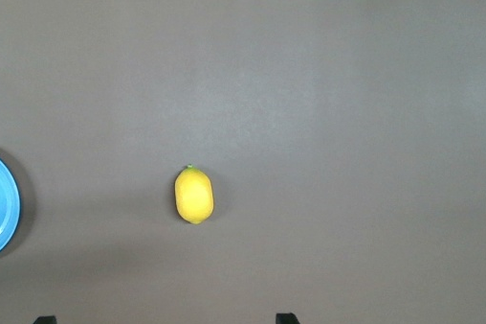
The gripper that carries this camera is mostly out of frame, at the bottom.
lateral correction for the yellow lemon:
Right
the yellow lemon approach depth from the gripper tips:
401mm
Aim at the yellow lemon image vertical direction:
Up
